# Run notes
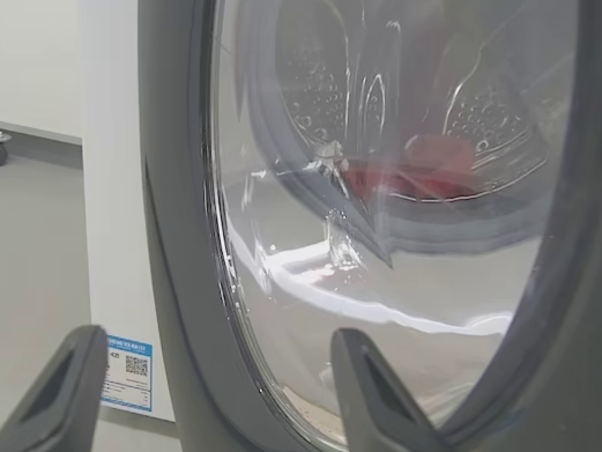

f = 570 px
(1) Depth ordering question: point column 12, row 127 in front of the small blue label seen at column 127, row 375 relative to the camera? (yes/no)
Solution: no
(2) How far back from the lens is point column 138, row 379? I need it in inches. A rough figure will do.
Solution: 23
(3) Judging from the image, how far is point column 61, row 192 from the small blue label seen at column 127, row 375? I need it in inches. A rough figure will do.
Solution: 25
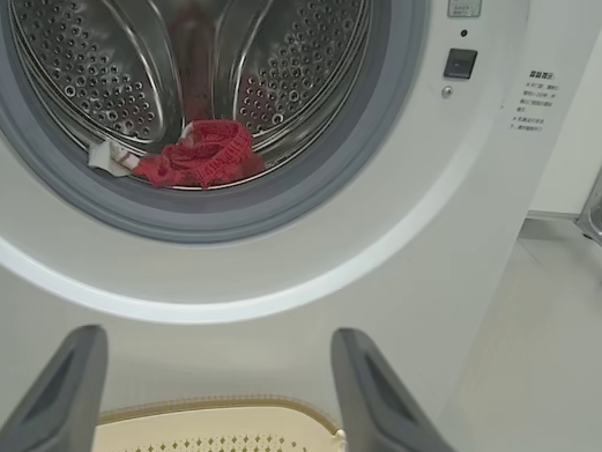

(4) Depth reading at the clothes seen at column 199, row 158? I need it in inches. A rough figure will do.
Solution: 21
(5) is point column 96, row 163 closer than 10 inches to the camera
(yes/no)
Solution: no
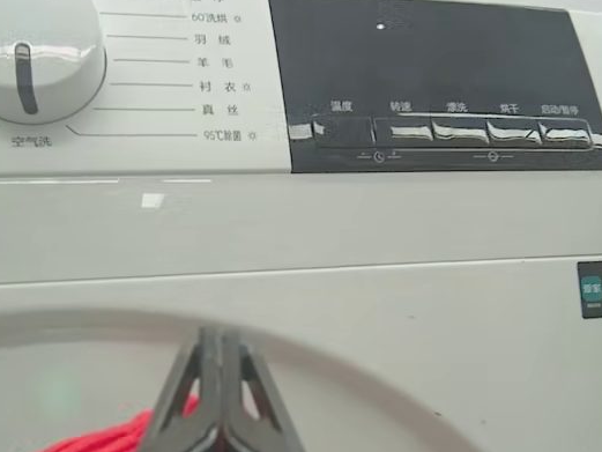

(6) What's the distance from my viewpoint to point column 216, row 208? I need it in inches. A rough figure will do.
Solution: 8
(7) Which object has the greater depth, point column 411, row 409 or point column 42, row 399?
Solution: point column 411, row 409
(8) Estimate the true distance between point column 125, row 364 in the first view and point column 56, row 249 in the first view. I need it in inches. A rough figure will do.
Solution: 17
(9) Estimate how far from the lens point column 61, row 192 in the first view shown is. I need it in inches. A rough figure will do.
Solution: 43
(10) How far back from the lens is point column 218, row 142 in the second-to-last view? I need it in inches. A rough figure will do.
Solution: 20
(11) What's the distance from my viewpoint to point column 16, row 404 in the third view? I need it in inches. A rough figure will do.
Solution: 7
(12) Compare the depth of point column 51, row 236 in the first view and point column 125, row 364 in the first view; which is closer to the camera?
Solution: point column 125, row 364 in the first view
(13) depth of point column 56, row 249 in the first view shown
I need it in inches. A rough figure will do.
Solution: 36
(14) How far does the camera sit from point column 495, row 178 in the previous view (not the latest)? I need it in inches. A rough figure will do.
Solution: 19
